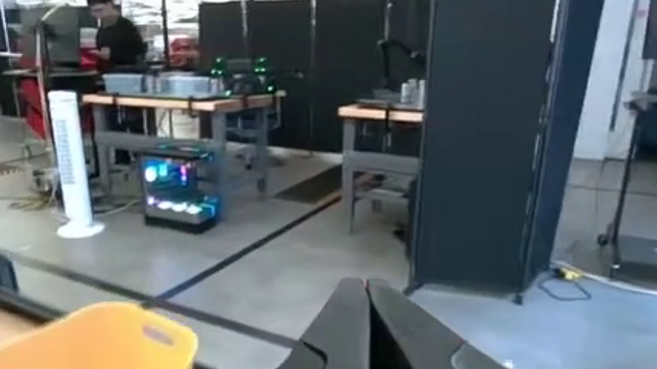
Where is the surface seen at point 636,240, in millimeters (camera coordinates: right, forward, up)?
(1929, 3139, -356)

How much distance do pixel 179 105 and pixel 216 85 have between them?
0.332 m

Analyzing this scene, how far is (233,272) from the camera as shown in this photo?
8.982 ft

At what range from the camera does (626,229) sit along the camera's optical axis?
3401 mm

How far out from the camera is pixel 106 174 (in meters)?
3.774

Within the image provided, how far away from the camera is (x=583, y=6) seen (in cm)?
228.1

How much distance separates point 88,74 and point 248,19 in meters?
1.681

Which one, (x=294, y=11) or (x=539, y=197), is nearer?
(x=539, y=197)

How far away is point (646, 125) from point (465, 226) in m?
1.220

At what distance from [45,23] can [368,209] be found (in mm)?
2747

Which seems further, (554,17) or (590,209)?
(590,209)

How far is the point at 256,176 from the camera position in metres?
4.143

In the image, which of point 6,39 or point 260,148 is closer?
point 260,148

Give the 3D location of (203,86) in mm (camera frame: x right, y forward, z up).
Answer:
(-851, 3421, 660)

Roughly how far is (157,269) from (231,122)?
1.517m

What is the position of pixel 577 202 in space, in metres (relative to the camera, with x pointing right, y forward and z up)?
(2.054, 4.148, -0.151)

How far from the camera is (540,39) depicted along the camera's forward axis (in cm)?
215.3

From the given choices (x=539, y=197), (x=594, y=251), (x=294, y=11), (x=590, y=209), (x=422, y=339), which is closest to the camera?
(x=422, y=339)

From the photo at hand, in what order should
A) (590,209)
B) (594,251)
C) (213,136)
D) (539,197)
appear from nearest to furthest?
(539,197) → (594,251) → (213,136) → (590,209)

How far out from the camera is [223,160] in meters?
3.510

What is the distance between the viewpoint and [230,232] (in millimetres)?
3359

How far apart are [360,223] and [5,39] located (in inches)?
158.36

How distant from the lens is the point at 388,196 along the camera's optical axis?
3494 mm
